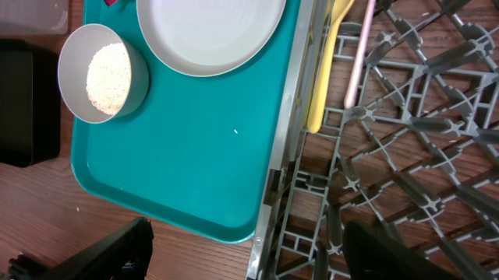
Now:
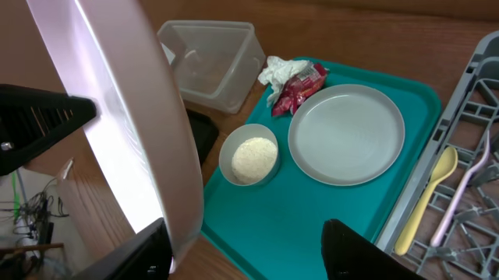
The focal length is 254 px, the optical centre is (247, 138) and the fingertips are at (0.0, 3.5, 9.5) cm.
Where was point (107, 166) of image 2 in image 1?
out of view
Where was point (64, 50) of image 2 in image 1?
out of view
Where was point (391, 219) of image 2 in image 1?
[284, 97]
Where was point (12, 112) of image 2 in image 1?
out of view
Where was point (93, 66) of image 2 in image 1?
out of view
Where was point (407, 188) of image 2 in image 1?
[294, 41]
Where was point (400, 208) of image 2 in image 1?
[292, 75]
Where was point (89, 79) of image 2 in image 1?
out of view
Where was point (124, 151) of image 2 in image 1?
out of view
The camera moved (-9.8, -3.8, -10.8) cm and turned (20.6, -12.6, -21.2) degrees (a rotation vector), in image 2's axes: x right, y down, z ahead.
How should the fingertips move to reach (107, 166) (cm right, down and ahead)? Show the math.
In image 1: out of view, so can't triangulate
Estimated depth ≈ 21.8 cm
Right of the camera = (x − centre x) × depth / focal length = (107 − 247) × 21.8 / 254 = -12.0 cm
Down from the camera = (y − centre y) × depth / focal length = (166 − 138) × 21.8 / 254 = 2.4 cm
From the fingertips = (right, down, depth) − fingertips = (-12.0, 2.4, 21.8) − (0.0, 3.5, 9.5) = (-12.0, -1.1, 12.3) cm
Between the fingers? no
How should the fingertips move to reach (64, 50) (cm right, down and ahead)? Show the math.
In image 1: out of view, so can't triangulate
Estimated depth ≈ 18.9 cm
Right of the camera ≈ -13.8 cm
Down from the camera ≈ -6.7 cm
From the fingertips = (right, down, depth) − fingertips = (-13.8, -6.7, 18.9) − (0.0, 3.5, 9.5) = (-13.8, -10.2, 9.4) cm
Between the fingers? no
